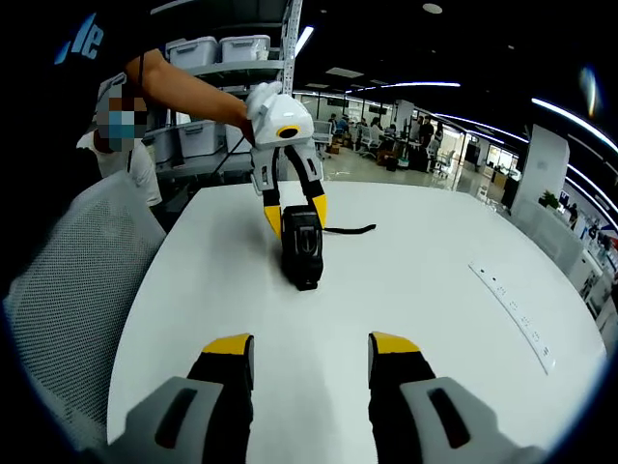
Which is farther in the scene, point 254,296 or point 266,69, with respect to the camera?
point 266,69

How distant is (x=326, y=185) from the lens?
0.59 metres

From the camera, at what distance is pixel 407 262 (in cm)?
31.4

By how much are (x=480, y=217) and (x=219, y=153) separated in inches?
55.51

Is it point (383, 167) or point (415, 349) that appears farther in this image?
point (383, 167)

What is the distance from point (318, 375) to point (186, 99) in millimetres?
418

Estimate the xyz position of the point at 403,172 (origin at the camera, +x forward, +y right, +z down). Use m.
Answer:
(4.003, 1.986, -1.455)

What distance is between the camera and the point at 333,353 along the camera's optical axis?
7.21 inches

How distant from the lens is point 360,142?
480.5 cm

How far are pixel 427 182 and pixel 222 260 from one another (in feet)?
14.11

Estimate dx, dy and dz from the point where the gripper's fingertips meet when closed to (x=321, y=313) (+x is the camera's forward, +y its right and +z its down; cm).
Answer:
(10.1, 0.6, 2.5)

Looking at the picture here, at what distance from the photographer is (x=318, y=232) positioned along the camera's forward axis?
242 mm

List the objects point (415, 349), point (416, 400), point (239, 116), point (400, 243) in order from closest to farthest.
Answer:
point (416, 400) → point (415, 349) → point (239, 116) → point (400, 243)

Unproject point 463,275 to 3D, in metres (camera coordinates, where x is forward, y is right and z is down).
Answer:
(0.290, 0.270, 0.066)

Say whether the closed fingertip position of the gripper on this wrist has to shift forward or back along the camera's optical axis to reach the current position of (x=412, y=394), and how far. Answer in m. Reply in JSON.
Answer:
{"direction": "back", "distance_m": 0.076}

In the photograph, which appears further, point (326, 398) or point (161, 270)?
point (161, 270)

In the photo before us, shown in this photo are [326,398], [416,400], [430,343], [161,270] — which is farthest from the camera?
[161,270]

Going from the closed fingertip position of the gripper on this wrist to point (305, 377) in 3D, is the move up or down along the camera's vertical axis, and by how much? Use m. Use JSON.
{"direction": "down", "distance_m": 0.067}

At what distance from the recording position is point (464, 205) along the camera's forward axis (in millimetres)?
623

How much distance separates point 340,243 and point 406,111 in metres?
6.38

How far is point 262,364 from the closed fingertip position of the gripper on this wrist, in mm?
89

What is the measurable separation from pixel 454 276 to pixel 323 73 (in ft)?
20.41

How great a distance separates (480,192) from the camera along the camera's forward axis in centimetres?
351.8

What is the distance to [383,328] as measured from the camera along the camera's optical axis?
21.0cm

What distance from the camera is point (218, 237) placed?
1.108 ft

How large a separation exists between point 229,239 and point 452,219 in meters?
0.57

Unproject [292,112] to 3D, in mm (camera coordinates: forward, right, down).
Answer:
(201, -23, -144)
